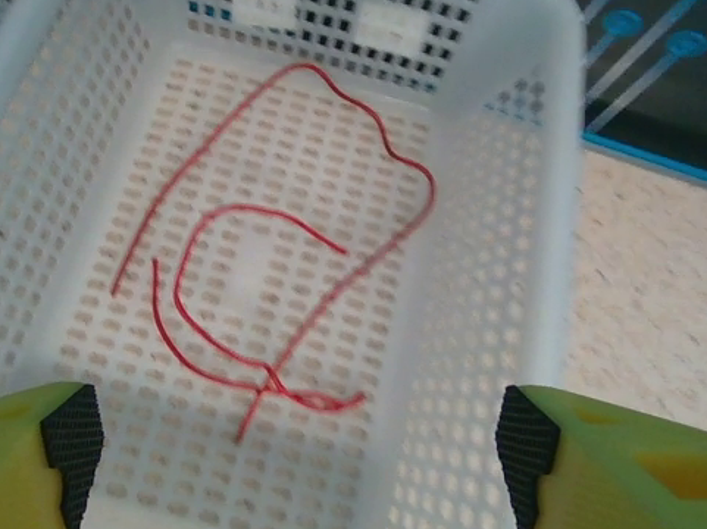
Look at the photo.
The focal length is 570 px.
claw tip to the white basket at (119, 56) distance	28.6 cm
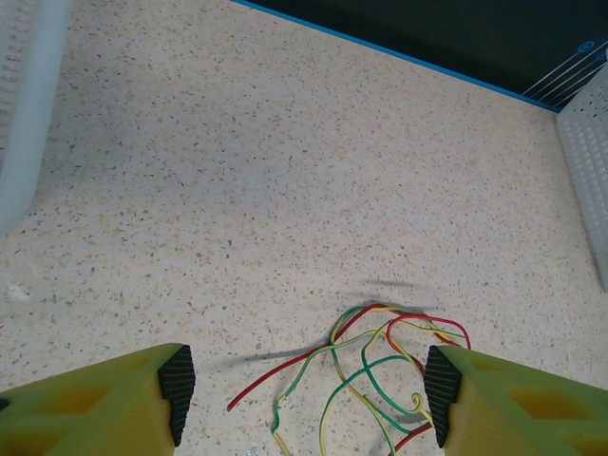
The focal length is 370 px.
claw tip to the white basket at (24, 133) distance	16.8 cm
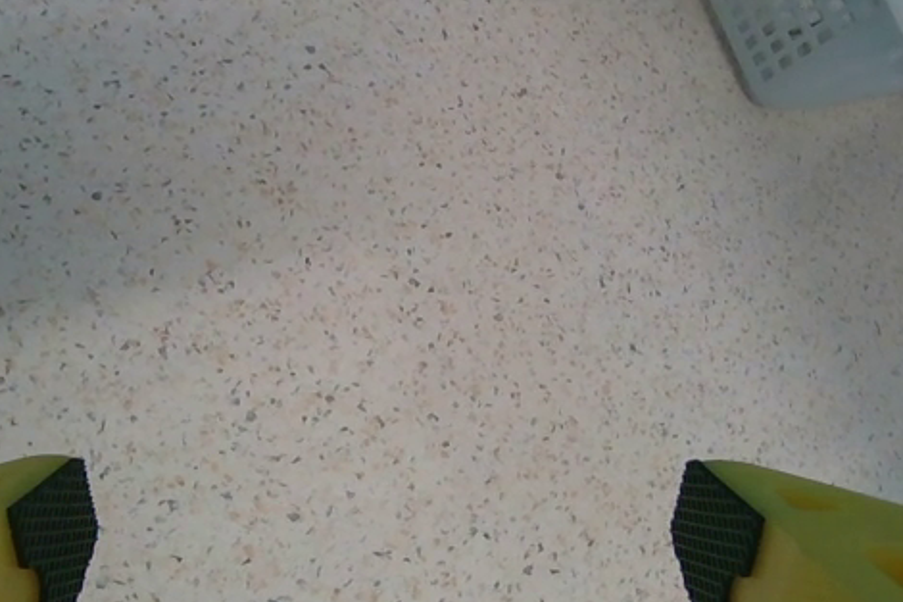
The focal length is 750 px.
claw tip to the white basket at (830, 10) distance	40.7 cm
